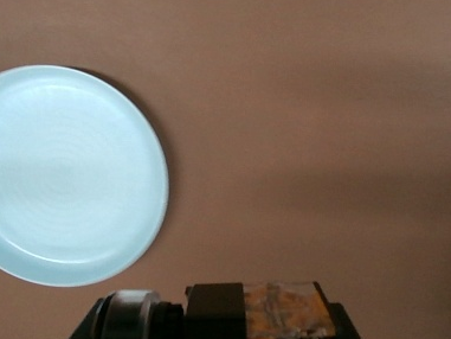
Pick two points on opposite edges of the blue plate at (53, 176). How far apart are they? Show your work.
Physical span ≈ 18.4 cm
Edges: (53, 66), (53, 285)
Span in the image = 285 - 66 = 219 px
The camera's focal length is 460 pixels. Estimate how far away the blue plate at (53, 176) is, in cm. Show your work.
Distance = focal length × physical span / span in the image = 460 × 18.4 / 219 = 38.6 cm
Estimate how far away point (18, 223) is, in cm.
39.1
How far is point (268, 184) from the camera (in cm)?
39.1
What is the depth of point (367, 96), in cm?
37.5
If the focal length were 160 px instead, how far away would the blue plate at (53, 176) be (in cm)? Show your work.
Distance = focal length × physical span / span in the image = 160 × 18.4 / 219 = 13.4 cm
